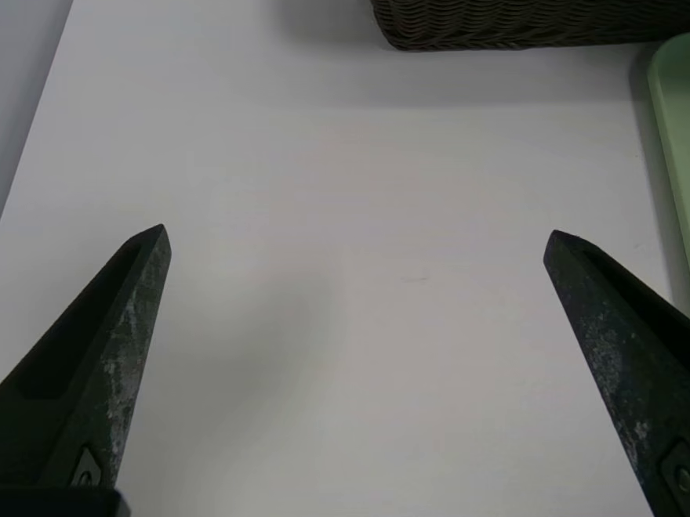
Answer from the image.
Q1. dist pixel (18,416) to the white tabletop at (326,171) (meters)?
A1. 0.277 meters.

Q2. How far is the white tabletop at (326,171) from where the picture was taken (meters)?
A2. 0.330 meters.

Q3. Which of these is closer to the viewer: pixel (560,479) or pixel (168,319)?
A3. Pixel (560,479).

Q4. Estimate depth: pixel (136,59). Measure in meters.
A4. 0.378 meters.

